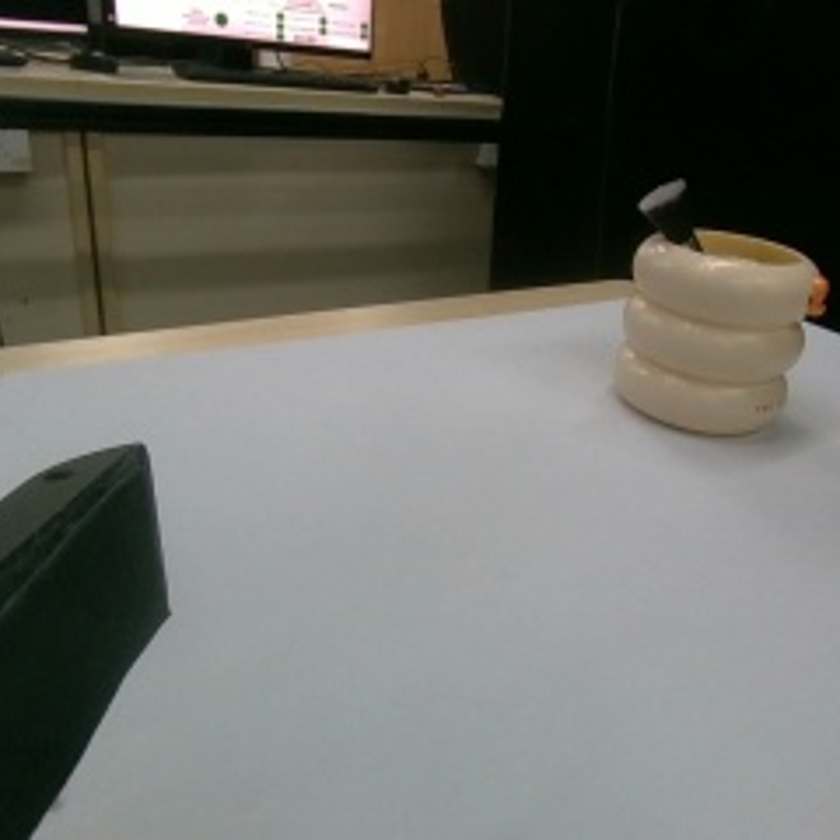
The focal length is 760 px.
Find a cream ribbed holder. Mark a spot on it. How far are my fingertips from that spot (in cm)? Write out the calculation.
Where the fingertips would meet: at (513, 471), depth ≈ 11.4 cm
Cream ribbed holder: at (719, 306), depth ≈ 39.7 cm
Forward = object depth - fingertip depth = 39.7 - 11.4 = 28.3 cm
Right of the fingertips ≈ 13.2 cm
Down from the fingertips ≈ -6.8 cm
Total distance = √(forward² + right² + down²) = √(28.3² + 13.2² + (-6.8)²) = 32.0 cm
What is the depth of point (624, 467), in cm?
39.0
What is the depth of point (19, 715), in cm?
6.1
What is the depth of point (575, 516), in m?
0.344
